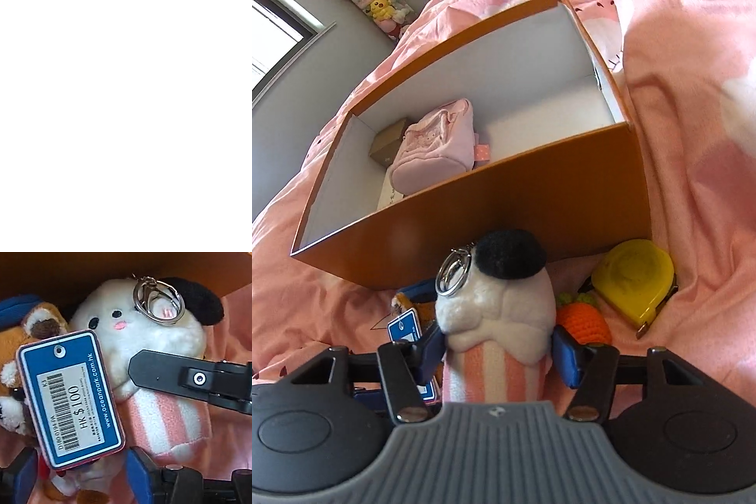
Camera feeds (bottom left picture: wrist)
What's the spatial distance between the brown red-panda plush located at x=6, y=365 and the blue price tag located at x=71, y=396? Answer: 3.5 centimetres
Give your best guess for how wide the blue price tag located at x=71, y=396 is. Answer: 4.0 centimetres
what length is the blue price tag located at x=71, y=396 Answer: 6.1 centimetres
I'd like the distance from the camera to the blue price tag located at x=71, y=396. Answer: 15.0 centimetres
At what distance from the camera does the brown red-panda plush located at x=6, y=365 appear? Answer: 15.5 centimetres
